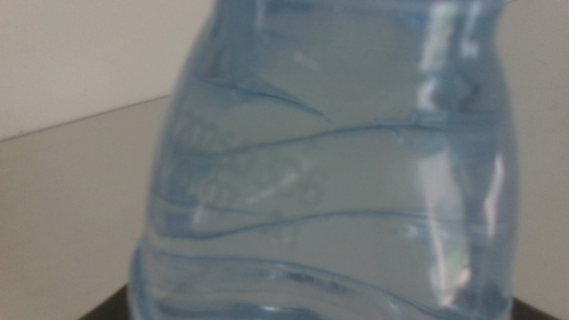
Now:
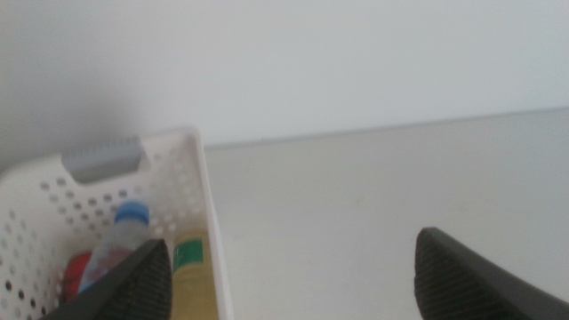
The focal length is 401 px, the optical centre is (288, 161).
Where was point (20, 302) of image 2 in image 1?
out of view
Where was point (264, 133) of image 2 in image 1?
[29, 124]
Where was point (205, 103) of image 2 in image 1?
out of view
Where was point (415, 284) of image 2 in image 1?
on the gripper
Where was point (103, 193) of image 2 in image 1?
out of view
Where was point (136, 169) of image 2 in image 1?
out of view
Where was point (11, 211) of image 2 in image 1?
out of view
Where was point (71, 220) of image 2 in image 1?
out of view
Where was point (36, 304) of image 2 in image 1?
out of view
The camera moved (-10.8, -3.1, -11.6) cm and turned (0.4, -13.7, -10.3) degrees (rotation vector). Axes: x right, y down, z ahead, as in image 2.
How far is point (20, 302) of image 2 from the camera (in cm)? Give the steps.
Same point in image 1: out of view, so can't triangulate
Depth by eye: about 34.3 cm
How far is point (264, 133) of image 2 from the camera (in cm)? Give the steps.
Same point in image 1: (29, 124)
Lens distortion: small
Without the rotation = (29, 124) rotated by (-0.4, 13.7, 10.3) degrees = (157, 98)
Disparity in x = 157 - 264 = -107 px
Pixels from centre = 157 - 288 = -131 px
Depth = (focal length * move right - pixels from centre * move ahead) / disparity = (401 * (-10.8) - (-131) * (-11.6)) / (-107) = (-4330.8 - 1519.6) / (-107) = -5850.4 / (-107) = 54.7 cm
